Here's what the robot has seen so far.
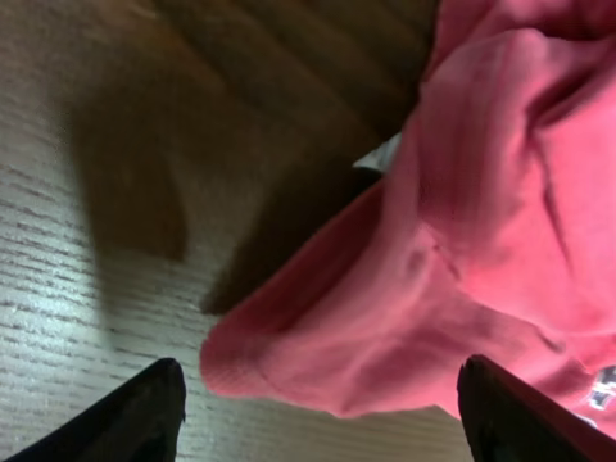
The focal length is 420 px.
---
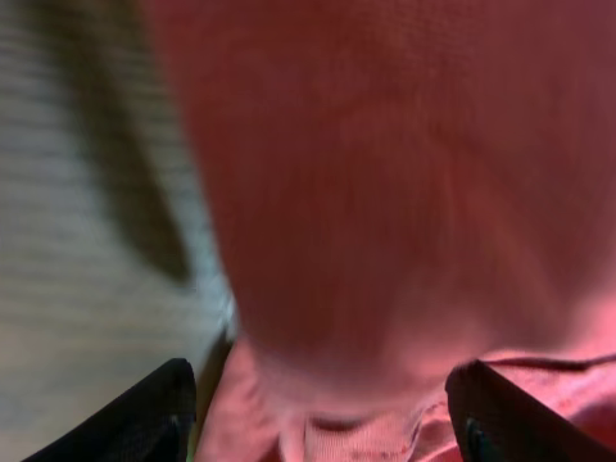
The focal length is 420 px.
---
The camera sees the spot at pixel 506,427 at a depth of 2.7 inches.
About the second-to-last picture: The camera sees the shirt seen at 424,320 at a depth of 5.4 inches.
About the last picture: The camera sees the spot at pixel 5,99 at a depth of 3.0 inches.
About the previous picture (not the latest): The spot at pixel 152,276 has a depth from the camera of 4.7 inches.
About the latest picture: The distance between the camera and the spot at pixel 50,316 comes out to 4.2 inches.
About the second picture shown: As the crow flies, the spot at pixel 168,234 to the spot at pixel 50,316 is 1.6 inches.
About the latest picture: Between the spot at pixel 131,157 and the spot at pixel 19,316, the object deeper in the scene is the spot at pixel 19,316.
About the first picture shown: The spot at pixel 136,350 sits 4.9 inches from the camera.
